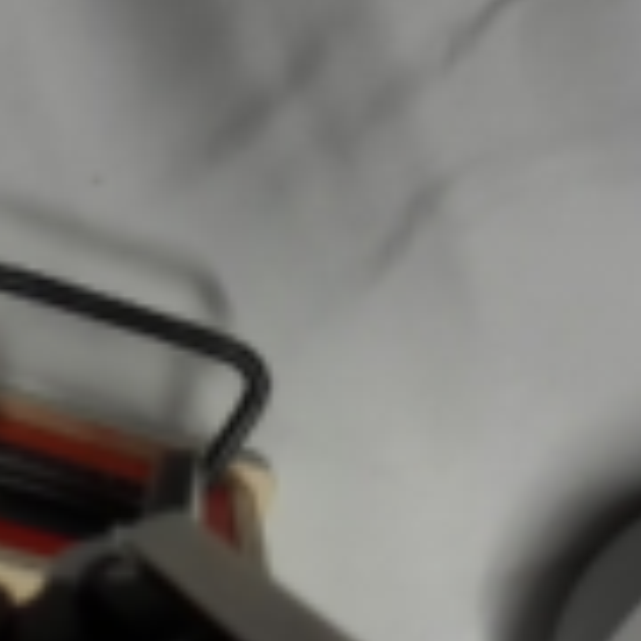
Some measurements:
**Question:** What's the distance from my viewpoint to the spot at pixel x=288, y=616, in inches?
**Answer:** 3.5 inches

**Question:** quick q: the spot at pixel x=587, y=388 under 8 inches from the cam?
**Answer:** nope

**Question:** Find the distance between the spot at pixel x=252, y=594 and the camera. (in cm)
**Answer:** 9.3 centimetres

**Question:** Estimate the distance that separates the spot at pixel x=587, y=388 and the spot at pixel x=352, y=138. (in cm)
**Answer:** 13.5 centimetres

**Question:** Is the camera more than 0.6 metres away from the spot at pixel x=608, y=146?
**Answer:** nope

